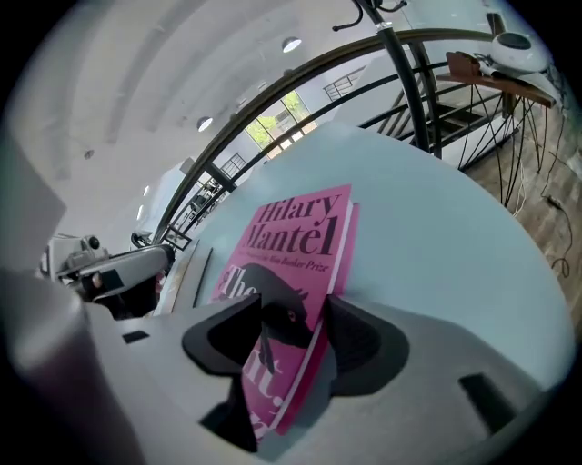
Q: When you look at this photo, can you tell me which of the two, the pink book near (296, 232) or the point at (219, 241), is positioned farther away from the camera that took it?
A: The point at (219, 241).
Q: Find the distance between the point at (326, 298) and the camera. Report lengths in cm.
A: 9.8 cm.
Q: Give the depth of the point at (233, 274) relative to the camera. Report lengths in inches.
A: 6.1 in.
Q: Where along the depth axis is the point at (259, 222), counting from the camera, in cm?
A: 18.7 cm.
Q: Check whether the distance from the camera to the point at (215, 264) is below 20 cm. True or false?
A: False.
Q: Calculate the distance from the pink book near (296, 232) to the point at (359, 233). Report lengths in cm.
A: 6.5 cm.
